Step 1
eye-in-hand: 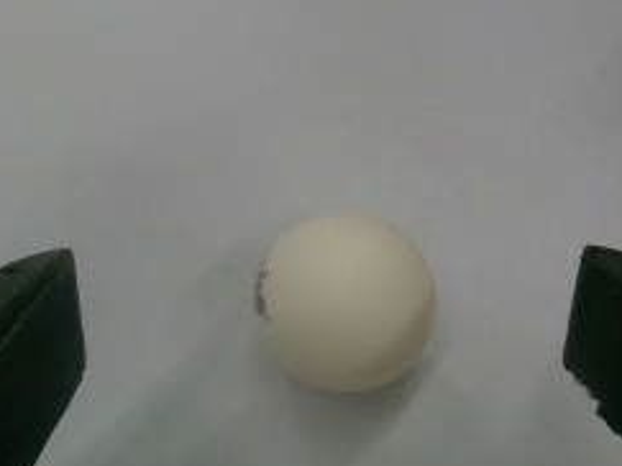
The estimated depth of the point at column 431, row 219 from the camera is 0.174 meters.
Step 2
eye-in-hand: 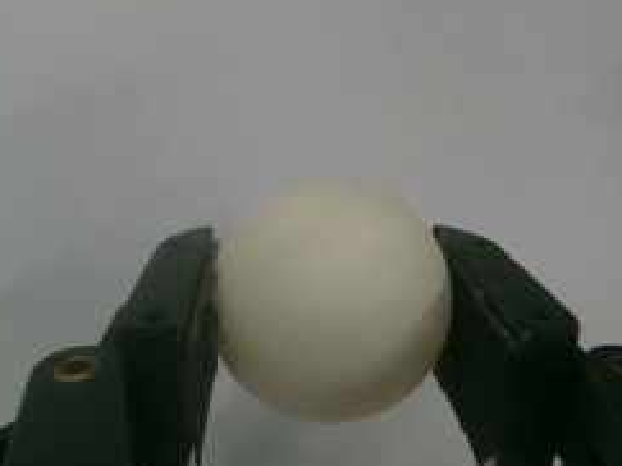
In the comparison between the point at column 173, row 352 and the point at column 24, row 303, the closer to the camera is the point at column 173, row 352.
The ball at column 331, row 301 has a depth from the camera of 0.072 meters.
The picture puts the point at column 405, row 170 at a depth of 0.207 meters.
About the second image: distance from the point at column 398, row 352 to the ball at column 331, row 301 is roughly 0.012 meters
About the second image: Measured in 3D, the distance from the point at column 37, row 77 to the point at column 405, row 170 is 0.133 meters.
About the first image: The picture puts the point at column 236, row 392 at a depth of 0.130 meters.
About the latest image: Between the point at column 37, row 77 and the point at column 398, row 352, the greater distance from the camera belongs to the point at column 37, row 77.
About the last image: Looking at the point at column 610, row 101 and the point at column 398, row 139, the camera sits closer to the point at column 398, row 139.
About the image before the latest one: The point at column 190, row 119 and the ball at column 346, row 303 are 0.101 meters apart.
